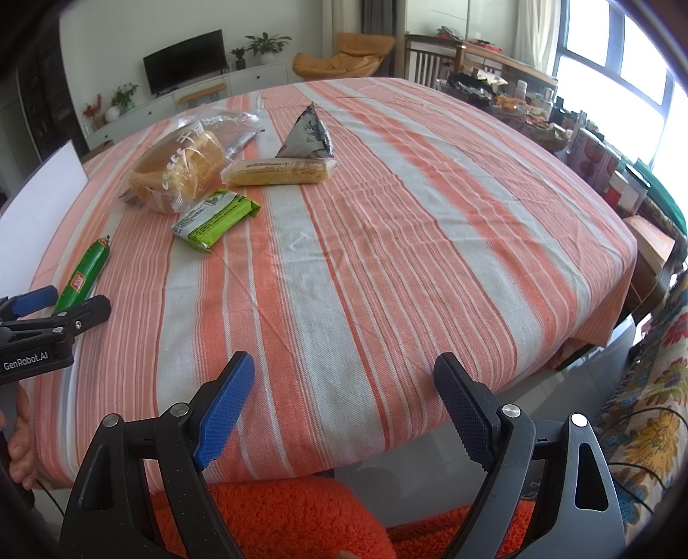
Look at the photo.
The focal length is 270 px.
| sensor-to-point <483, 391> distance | 7.7 centimetres. |
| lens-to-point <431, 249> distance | 15.9 centimetres. |
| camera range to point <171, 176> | 16.0 centimetres. |
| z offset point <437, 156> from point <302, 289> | 9.7 centimetres. |
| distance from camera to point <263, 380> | 11.3 centimetres. |
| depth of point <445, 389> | 9.6 centimetres. |
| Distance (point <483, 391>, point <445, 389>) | 2.1 centimetres. |
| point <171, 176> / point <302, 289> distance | 13.8 centimetres. |
